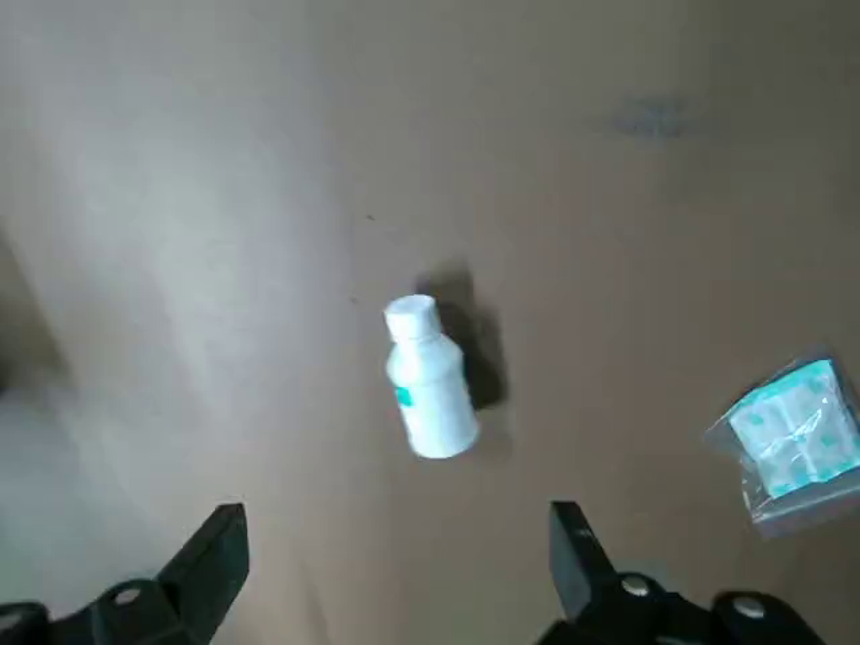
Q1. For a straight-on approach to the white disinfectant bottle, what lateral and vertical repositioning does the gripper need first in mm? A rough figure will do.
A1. 4 millimeters right, 13 millimeters up.

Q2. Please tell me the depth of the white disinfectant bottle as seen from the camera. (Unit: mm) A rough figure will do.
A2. 318 millimeters.

